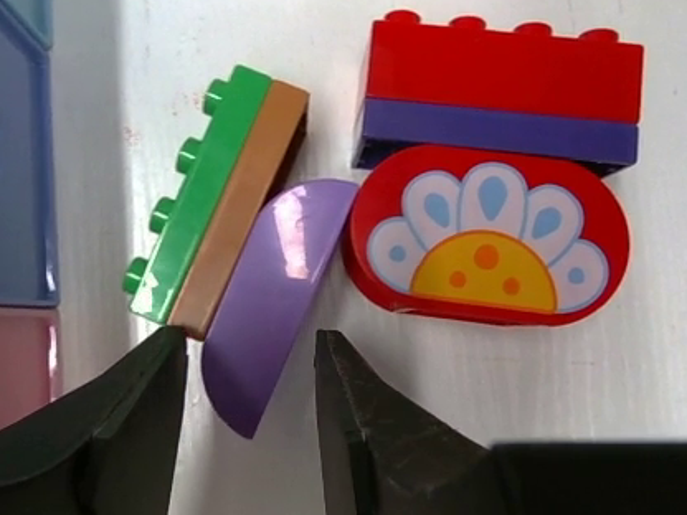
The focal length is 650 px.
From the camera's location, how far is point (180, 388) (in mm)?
144

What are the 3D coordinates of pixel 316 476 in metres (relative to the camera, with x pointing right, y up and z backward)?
(-0.007, -0.059, -0.174)

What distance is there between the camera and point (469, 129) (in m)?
0.15

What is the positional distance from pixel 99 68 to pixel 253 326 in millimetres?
92

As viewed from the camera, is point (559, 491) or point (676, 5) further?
point (676, 5)

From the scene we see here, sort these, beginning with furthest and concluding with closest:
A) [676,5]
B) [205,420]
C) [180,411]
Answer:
[676,5], [205,420], [180,411]

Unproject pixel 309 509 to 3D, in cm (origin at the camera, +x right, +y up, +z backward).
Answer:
(-0.9, -6.8, -17.3)

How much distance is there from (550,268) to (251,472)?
9.3 cm

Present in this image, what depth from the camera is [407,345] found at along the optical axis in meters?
0.18

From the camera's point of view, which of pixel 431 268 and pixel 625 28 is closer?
pixel 431 268

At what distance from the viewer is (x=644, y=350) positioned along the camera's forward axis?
18.4 centimetres

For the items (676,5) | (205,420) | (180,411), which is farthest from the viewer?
(676,5)

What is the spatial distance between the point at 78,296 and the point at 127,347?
2.0cm

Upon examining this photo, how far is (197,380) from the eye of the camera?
0.17 metres

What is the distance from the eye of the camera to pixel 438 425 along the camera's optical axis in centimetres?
9.2

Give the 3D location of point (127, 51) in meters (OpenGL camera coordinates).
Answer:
(-0.062, 0.059, -0.181)

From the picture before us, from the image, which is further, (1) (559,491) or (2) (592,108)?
(2) (592,108)

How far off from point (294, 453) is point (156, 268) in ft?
0.21

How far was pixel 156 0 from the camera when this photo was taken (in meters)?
0.18

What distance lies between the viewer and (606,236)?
153mm

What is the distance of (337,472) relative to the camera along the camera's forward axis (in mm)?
99

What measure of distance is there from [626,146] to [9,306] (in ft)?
0.48
